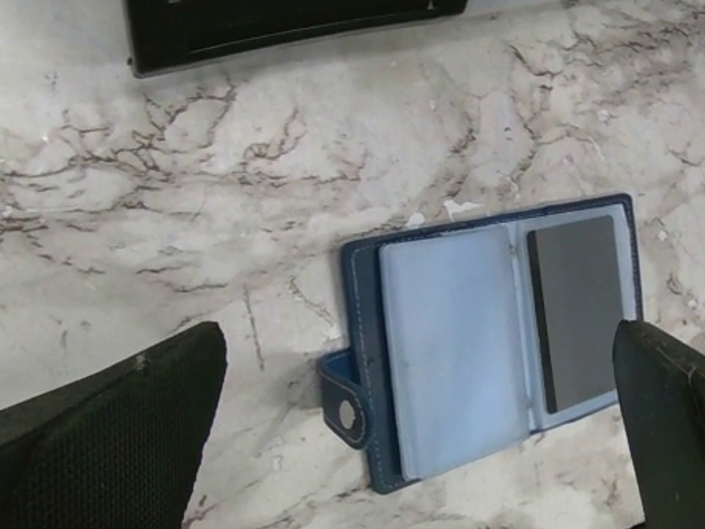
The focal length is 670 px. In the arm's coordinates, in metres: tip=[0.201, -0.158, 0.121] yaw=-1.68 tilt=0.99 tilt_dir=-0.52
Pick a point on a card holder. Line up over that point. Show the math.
Card holder: pixel (487, 300)
Spot straight below the gripper: (265, 302)
Gap right in the picture ≈ 0.094 m
Gap up in the picture ≈ -0.003 m
Picture right, in the arm's axes = (cos(yaw), sin(yaw)) = (cos(-1.68), sin(-1.68)) = (-0.109, -0.994)
Picture up, in the arm's axes = (-sin(yaw), cos(yaw)) = (0.994, -0.109)
Move = gap right × picture right + gap up × picture up = 0.094 × (-0.109, -0.994) + (-0.003) × (0.994, -0.109) = (-0.013, -0.093) m
New position = tip + move = (0.201, -0.158) + (-0.013, -0.093) = (0.188, -0.251) m
Distance to move = √((-0.013)² + (-0.093)²) = 0.094 m
Lined up before the move (within 0.02 m)? 0.094 ≥ 0.02, so no
